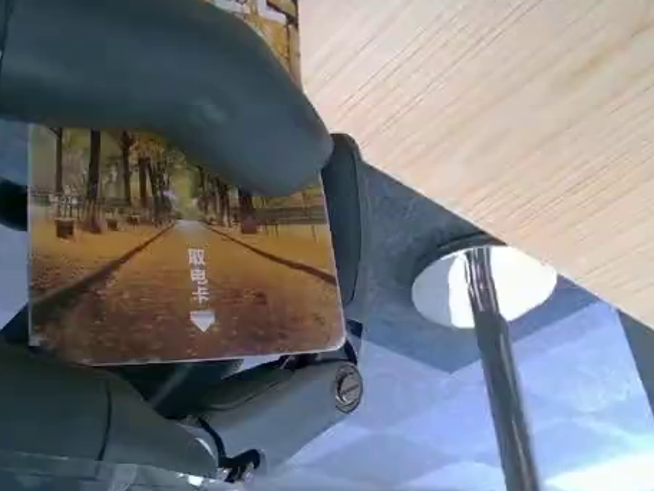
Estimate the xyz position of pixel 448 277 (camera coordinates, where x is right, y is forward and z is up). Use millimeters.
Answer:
(261, 1358, -70)

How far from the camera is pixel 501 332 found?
142.4 centimetres

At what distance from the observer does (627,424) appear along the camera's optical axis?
1.880m

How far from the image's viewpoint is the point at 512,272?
134.6 cm

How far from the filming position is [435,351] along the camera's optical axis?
1.592 meters

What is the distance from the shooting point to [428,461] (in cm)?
209.8

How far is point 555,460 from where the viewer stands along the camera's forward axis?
2.071 meters

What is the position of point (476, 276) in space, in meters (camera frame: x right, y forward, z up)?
(0.324, 1.361, -0.067)

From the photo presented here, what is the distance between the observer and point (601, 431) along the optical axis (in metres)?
1.911

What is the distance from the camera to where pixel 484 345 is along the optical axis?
142.6cm

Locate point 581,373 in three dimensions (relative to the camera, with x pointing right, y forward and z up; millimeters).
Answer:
(667, 1651, -338)

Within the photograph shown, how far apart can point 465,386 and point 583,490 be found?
0.911m

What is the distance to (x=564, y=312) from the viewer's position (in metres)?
1.445
